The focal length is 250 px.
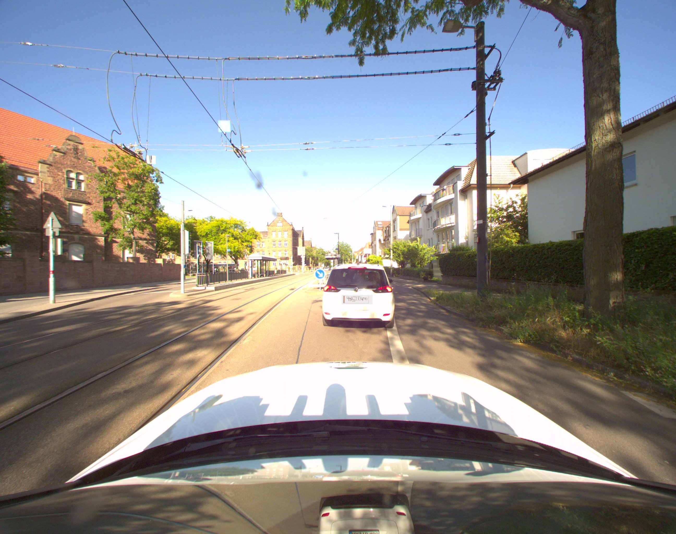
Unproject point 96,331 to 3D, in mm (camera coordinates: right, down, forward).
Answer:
(-6437, 1696, 6621)

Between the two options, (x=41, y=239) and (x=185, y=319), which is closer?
(x=185, y=319)

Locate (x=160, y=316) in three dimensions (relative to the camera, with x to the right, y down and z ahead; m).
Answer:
(-6.16, 1.71, 8.57)

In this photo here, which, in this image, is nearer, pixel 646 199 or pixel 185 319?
pixel 185 319

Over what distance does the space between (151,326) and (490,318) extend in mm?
8986

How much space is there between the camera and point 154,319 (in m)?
8.31

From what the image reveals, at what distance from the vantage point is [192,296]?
1451 centimetres

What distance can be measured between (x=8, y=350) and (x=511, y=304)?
1158 centimetres

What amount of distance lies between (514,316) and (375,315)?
3.09m

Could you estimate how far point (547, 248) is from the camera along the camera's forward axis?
9706 millimetres

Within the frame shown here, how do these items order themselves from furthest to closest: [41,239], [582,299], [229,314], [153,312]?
1. [41,239]
2. [153,312]
3. [229,314]
4. [582,299]

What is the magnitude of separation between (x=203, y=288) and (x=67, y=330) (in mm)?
10977

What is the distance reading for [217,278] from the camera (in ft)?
75.2

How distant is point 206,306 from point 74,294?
37.3 ft

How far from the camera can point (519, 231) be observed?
1844 centimetres

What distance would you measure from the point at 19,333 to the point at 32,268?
1408cm

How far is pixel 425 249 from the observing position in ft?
112

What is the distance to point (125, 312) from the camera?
30.7 ft

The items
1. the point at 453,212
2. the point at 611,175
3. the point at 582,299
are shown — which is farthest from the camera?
the point at 453,212

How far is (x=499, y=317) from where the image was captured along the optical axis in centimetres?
620

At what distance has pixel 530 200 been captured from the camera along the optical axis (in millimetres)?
16786

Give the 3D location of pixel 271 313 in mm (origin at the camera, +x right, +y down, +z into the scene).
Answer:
(-2416, 1606, 8630)

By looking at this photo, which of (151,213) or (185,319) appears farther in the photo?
(151,213)
